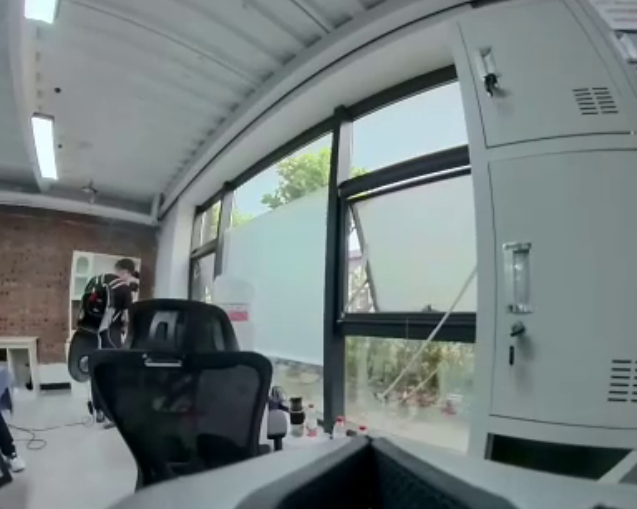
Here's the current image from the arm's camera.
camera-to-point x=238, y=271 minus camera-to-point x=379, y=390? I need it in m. 1.25
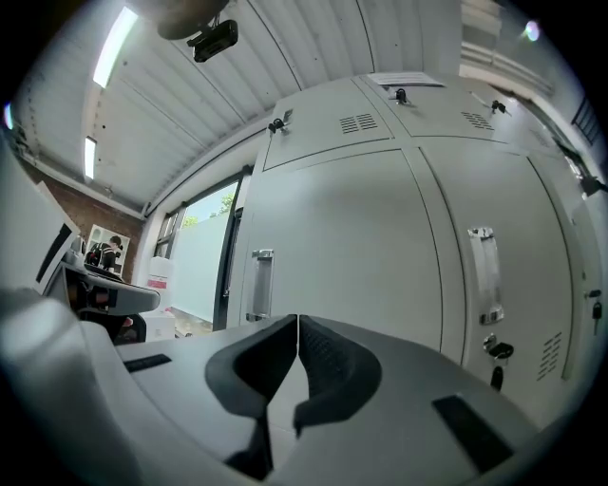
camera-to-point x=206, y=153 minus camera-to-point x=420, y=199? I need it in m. 1.33
